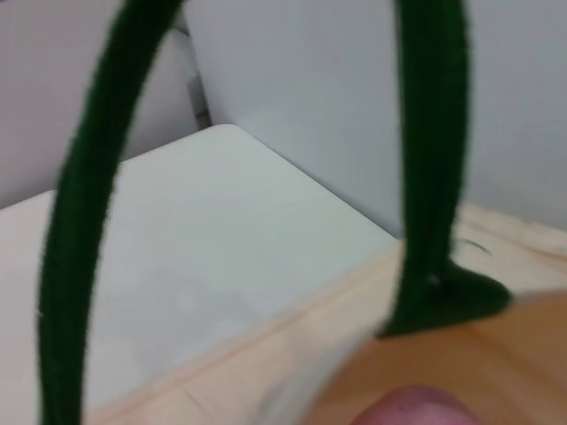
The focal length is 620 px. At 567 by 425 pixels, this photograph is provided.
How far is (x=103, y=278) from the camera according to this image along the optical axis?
54.8 centimetres

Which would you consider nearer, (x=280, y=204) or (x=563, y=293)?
(x=563, y=293)

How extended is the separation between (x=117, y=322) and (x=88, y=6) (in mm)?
369

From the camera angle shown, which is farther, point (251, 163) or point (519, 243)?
point (251, 163)

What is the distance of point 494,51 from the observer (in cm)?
36.4

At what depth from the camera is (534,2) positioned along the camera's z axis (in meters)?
0.33

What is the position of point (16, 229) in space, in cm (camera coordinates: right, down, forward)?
(-27.3, 1.7, 64.2)

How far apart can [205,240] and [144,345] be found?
0.13 meters

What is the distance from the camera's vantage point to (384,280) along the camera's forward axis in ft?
1.61

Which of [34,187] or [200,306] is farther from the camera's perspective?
[34,187]

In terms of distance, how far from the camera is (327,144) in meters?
0.58

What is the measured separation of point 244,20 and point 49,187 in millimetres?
305

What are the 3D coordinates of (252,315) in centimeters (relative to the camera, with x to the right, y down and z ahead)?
(-2.4, 8.0, 48.1)

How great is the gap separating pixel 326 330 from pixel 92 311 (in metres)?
0.20

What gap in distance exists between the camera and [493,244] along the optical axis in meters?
0.43

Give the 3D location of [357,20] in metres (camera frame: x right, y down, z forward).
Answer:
(0.055, -0.144, 0.463)

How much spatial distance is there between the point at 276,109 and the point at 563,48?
1.167 ft

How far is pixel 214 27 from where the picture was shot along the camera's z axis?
0.70 m

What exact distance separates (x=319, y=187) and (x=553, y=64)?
0.31 m

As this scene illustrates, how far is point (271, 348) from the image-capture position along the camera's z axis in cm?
44.9

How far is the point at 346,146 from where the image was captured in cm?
55.1
